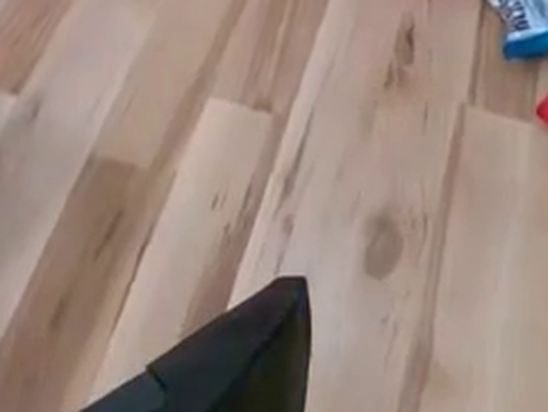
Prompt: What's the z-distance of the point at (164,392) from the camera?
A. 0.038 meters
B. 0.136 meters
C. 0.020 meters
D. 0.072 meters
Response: D

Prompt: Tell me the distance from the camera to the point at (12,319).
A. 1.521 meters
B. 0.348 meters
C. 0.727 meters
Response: B

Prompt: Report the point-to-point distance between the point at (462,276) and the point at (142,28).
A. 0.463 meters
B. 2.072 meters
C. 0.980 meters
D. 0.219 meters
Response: D

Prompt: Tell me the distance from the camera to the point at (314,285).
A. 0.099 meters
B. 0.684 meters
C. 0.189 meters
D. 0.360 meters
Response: D

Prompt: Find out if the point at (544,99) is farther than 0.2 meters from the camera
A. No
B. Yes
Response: B

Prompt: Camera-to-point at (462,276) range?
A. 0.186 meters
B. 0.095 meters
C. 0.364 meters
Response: C

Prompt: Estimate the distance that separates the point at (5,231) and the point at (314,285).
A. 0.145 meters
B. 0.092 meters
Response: A

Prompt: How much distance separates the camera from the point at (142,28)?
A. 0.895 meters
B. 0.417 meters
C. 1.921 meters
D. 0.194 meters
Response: B

